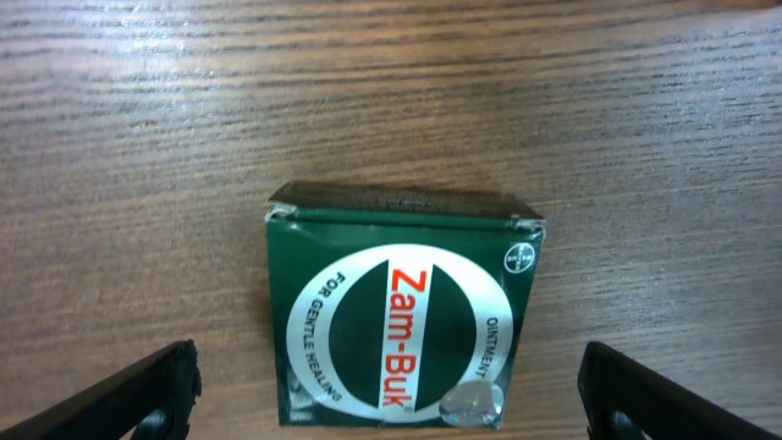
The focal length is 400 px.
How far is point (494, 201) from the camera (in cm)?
10.6
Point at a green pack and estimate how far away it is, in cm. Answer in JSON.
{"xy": [403, 264], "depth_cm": 8.8}
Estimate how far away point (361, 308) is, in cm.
9.2
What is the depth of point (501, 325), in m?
0.096
